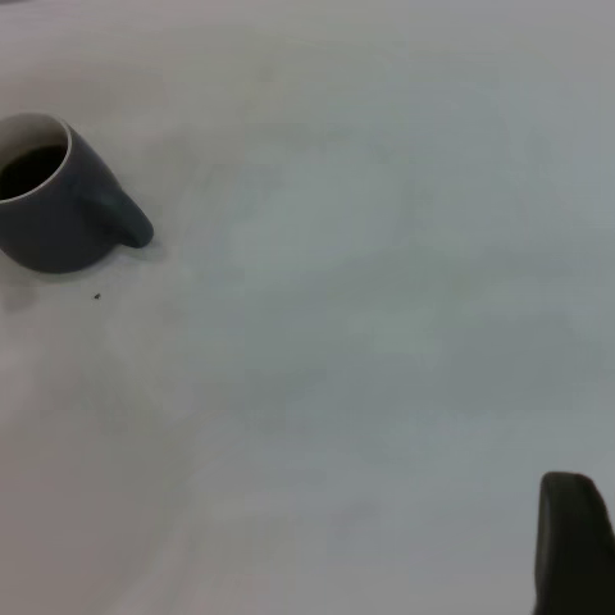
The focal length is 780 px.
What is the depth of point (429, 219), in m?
0.576
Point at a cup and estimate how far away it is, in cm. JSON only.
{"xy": [50, 205], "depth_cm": 51.5}
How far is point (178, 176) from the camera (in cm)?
61.2
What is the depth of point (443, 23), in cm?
67.6
